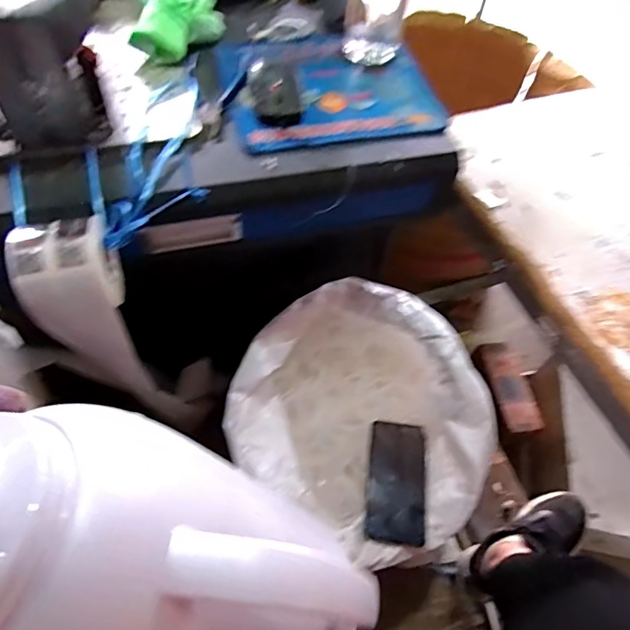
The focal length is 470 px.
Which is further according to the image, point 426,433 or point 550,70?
point 550,70

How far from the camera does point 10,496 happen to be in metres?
0.177

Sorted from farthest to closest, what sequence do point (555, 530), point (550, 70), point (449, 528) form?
1. point (550, 70)
2. point (555, 530)
3. point (449, 528)

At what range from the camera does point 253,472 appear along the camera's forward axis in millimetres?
633

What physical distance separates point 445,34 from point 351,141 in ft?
2.895

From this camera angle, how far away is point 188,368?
992mm

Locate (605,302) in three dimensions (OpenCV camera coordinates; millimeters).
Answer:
(331, -14, 535)

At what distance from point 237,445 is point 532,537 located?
0.504 meters

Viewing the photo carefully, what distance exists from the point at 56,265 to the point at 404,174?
373 mm

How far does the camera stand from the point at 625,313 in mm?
530

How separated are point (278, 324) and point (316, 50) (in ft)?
1.232

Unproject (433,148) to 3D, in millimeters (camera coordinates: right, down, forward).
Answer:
(139, -195, 550)

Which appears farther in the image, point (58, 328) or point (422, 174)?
point (422, 174)

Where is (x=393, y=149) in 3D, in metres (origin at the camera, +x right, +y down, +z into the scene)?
(0.091, -0.192, 0.545)

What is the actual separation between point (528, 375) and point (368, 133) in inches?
35.88

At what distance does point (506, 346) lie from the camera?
3.736ft

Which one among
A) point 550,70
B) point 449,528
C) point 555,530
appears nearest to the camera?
point 449,528

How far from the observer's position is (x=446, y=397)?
0.675m

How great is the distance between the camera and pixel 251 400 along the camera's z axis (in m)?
0.670

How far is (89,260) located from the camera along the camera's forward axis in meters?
0.412

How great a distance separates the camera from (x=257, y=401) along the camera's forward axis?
673mm

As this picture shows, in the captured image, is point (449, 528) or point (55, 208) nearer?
point (55, 208)

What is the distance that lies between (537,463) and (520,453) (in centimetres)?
4.9
